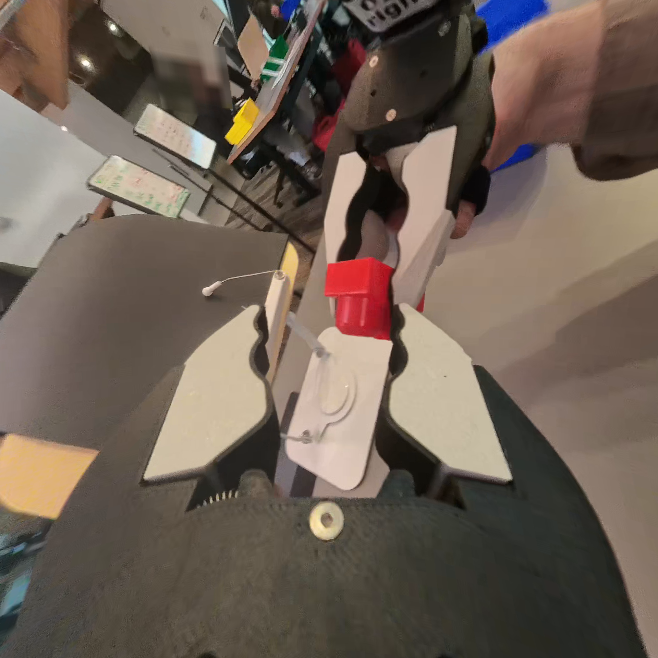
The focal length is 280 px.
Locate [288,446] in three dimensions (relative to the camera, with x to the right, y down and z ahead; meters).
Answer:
(-0.066, 0.192, 0.451)

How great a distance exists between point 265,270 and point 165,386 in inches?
10.87

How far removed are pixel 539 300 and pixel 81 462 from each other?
0.472 metres

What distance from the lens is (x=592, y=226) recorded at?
0.906ft

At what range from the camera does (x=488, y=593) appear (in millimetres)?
41

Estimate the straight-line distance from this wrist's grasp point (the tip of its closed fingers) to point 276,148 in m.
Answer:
2.809

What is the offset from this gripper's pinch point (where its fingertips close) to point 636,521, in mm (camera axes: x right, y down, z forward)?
(211, 142, 47)

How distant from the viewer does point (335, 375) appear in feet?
1.423

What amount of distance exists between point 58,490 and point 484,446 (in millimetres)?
352

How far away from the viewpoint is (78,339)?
0.311 metres

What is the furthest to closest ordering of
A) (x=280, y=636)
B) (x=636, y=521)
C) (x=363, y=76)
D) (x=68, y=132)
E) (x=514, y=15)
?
(x=68, y=132) > (x=514, y=15) > (x=636, y=521) > (x=363, y=76) > (x=280, y=636)

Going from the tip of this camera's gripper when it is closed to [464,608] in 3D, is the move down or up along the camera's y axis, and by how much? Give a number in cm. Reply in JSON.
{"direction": "down", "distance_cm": 5.1}

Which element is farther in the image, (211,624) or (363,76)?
(363,76)

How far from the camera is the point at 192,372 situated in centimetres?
8.6

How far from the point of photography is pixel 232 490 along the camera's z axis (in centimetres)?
6.8

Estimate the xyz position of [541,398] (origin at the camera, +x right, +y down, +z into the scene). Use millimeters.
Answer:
(194, 63, 252)

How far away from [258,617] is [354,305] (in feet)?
0.395

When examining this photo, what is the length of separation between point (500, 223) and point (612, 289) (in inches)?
5.72

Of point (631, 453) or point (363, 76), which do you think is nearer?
point (363, 76)

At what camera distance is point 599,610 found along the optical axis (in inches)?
1.68

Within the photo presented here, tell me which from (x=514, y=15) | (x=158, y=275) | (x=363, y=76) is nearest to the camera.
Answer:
(x=363, y=76)

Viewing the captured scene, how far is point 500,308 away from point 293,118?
2836 mm

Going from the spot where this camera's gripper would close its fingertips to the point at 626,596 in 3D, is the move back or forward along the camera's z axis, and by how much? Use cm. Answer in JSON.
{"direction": "back", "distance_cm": 9.9}

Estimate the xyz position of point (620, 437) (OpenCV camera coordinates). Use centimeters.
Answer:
(22.1, 8.3, 21.0)

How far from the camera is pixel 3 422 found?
27.3 cm

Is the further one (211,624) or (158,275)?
(158,275)

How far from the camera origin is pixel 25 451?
259 millimetres
